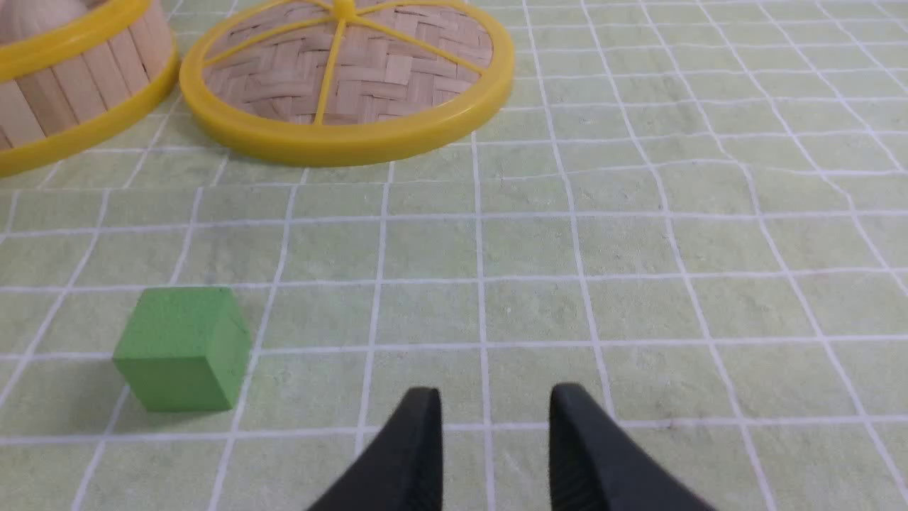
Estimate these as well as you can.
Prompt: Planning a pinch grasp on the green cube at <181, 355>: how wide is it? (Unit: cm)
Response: I'd say 4.8 centimetres.

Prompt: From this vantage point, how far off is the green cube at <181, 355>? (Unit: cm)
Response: Depth: 22.6 centimetres.

